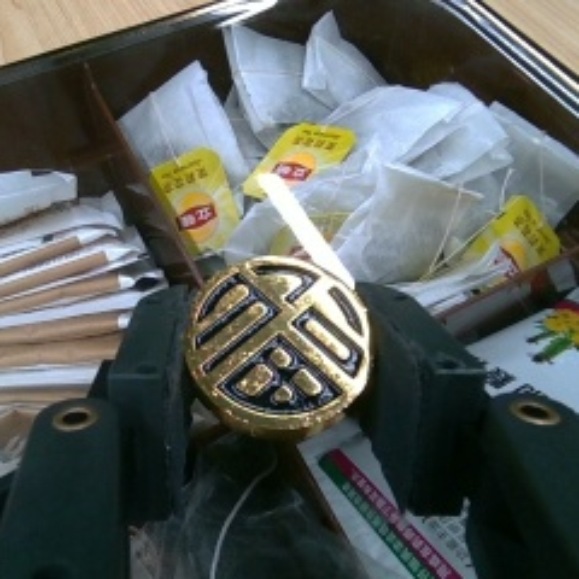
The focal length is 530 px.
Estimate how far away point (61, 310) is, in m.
0.138
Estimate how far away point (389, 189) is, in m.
0.144
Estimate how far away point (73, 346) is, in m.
0.129
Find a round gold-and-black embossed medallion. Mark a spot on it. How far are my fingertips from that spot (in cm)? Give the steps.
Where the fingertips would meet: pixel (267, 319), depth ~ 11.2 cm
Round gold-and-black embossed medallion: pixel (276, 346), depth ~ 8.7 cm
Forward = object depth - fingertip depth = 8.7 - 11.2 = -2.5 cm
Right of the fingertips ~ 0.0 cm
Down from the fingertips ~ 0.3 cm
Distance = sqrt(forward**2 + right**2 + down**2) = sqrt((-2.5)**2 + 0.0**2 + 0.3**2) = 2.5 cm
